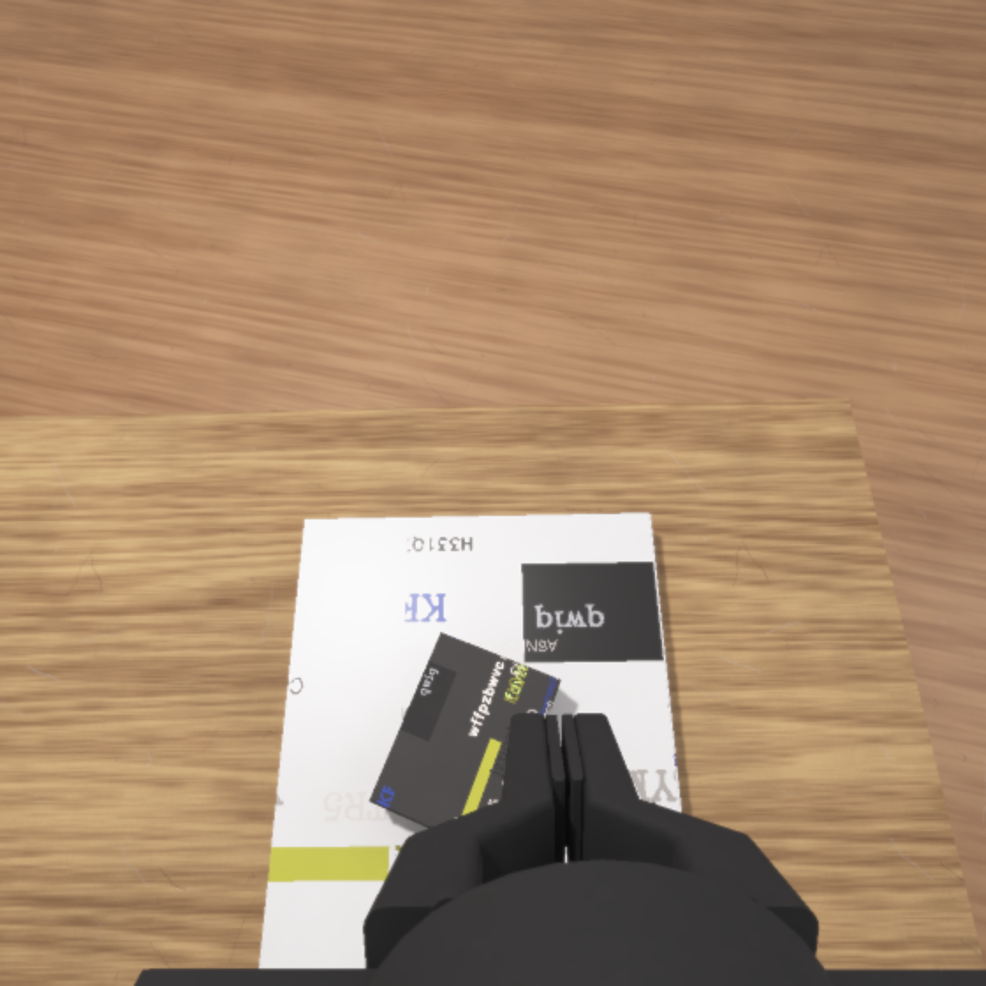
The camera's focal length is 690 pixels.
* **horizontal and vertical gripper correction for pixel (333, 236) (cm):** 11.0 left, then 13.6 up
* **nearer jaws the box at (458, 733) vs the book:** box
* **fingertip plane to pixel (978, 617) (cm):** 16.1
